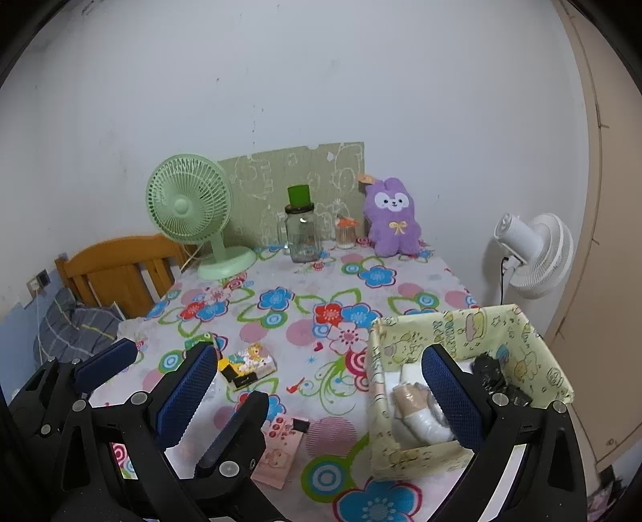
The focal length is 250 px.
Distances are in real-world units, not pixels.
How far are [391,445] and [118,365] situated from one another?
0.616 feet

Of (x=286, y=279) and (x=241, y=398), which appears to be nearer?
(x=241, y=398)

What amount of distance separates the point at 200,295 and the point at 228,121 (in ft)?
1.561

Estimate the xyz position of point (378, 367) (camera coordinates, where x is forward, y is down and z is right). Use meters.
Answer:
(0.198, 0.079, 0.051)

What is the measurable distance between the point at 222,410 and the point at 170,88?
0.834 metres

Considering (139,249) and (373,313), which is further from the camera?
(139,249)

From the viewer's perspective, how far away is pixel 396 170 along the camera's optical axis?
2.058 feet

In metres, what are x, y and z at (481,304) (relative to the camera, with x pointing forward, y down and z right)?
(0.845, 0.118, 0.660)

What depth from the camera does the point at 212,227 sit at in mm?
510

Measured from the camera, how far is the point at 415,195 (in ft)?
2.162

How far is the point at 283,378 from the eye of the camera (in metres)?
0.315

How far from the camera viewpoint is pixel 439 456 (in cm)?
12.2

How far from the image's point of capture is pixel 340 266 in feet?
1.890

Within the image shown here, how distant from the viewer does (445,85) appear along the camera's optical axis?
0.485 meters

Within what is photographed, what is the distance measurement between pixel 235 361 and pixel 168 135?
687mm

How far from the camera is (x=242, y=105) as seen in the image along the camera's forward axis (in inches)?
21.18

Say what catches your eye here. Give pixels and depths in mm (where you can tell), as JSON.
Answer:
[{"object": "pink card", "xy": [281, 450], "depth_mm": 213}, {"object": "white rolled cloth", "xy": [421, 426], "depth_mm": 195}, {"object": "purple plush bunny", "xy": [393, 219], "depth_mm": 571}, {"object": "orange lid", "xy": [348, 223], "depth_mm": 604}, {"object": "green cap", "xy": [299, 195], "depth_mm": 545}, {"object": "yellow fabric box", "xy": [538, 349]}]

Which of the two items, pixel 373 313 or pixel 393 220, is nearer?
pixel 373 313
